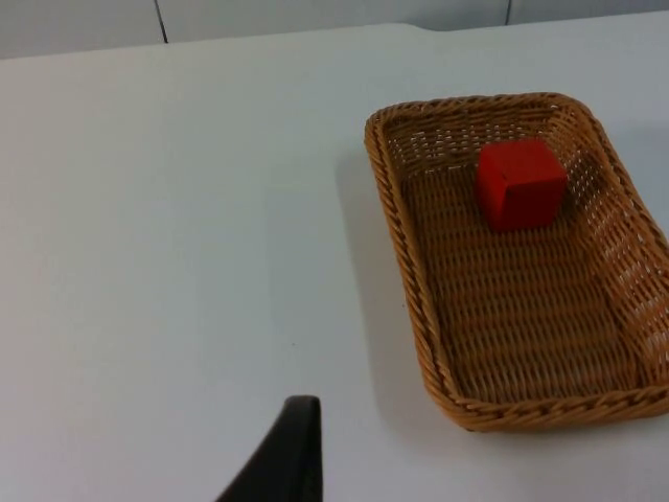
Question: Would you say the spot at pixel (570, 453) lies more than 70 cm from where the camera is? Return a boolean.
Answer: false

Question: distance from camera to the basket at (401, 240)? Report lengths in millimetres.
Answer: about 446 mm

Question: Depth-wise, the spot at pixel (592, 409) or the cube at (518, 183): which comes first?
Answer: the spot at pixel (592, 409)

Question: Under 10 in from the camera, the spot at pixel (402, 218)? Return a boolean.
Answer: false

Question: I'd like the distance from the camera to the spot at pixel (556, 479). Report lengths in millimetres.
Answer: about 400 mm

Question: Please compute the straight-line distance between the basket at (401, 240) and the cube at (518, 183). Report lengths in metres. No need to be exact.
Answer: about 0.10 m

